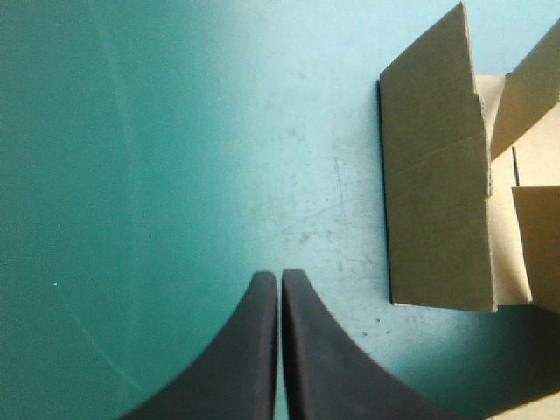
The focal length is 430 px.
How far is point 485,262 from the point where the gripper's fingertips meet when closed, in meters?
0.154

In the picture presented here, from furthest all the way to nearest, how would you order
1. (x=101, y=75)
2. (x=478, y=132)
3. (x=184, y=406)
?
(x=101, y=75) → (x=478, y=132) → (x=184, y=406)

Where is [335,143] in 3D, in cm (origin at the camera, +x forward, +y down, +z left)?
(34.4, -3.6, -4.7)

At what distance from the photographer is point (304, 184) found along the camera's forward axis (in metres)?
0.335

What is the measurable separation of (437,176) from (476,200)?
0.123 ft

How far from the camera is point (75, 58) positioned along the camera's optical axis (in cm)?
34.3

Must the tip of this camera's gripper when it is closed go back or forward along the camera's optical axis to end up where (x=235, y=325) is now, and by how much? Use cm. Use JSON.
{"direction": "back", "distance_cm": 3.3}

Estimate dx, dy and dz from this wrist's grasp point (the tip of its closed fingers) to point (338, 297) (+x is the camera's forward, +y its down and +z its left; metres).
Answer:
(0.198, 0.049, -0.044)

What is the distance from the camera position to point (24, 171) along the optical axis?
0.321 meters

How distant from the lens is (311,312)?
0.091m

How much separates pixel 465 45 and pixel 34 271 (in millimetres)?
318

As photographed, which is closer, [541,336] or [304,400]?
[304,400]

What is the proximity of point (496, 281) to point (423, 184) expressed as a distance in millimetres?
107

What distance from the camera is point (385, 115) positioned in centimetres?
34.3

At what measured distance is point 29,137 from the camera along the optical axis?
0.327 meters

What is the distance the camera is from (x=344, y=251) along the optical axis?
32.6 cm

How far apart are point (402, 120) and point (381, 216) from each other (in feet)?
0.244

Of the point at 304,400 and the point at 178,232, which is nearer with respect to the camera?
the point at 304,400

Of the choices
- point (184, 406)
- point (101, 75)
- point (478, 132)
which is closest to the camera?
point (184, 406)

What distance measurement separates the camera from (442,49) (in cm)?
27.7

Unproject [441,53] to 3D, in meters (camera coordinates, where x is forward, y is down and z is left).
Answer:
(0.276, -0.085, -0.105)

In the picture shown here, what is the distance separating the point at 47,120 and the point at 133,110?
6.3 cm

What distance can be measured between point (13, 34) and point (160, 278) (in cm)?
22.6

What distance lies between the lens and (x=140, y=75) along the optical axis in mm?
344

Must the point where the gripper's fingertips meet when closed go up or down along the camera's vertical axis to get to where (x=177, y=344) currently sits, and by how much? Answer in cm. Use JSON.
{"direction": "down", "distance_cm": 7.8}

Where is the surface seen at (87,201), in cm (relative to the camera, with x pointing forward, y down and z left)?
(32.0, 1.0, 13.9)
